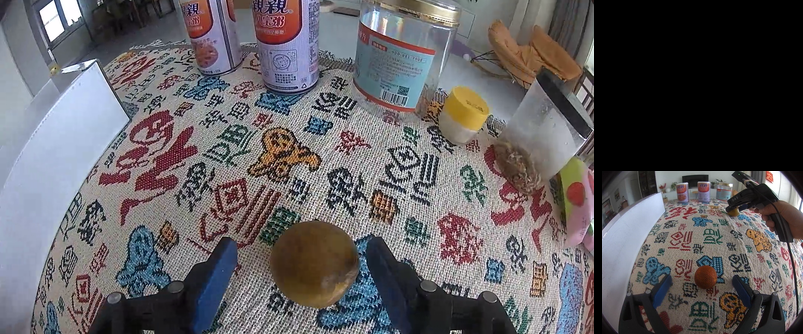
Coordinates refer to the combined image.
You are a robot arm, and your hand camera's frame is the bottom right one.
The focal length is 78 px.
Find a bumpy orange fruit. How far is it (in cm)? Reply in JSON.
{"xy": [705, 277], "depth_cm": 8.5}
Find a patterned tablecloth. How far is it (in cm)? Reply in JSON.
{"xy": [715, 236], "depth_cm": 16.8}
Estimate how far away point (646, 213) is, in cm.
15.2
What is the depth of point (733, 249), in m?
0.145
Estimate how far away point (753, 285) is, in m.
0.099
